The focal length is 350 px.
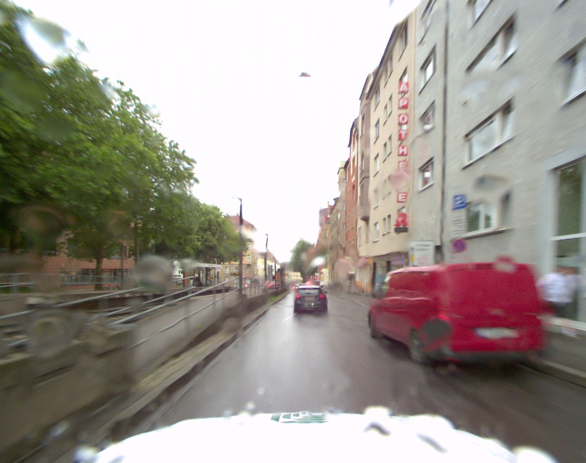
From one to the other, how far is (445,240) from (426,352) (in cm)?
1125

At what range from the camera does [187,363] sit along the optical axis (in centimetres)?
545

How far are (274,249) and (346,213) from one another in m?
19.5

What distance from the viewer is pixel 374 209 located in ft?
97.8

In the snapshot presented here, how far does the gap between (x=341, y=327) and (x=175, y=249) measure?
4065 cm

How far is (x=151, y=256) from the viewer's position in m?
49.1

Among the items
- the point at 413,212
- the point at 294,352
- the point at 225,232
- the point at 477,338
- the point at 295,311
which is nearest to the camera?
the point at 477,338

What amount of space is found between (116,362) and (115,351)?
0.45 ft

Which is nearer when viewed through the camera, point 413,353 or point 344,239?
point 413,353

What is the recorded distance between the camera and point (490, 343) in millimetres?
5182

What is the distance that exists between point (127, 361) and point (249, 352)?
3413 mm

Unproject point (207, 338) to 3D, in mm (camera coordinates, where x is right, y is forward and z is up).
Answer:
(-2046, 8064, -2523)

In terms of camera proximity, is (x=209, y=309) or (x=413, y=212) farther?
(x=413, y=212)

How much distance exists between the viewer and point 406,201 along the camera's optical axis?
830 inches

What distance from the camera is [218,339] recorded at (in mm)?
8180

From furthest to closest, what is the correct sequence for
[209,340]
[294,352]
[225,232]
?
[225,232], [209,340], [294,352]

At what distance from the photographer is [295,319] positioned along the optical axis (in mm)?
13505

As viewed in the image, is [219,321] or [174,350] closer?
[174,350]

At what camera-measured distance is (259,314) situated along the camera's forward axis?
14828 mm

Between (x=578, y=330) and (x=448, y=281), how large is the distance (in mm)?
4778

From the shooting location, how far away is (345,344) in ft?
26.0

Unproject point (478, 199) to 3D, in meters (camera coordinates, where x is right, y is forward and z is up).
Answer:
(6.97, 13.30, 1.12)

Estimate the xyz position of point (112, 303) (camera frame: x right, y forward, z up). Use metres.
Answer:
(-11.16, 21.17, -4.45)
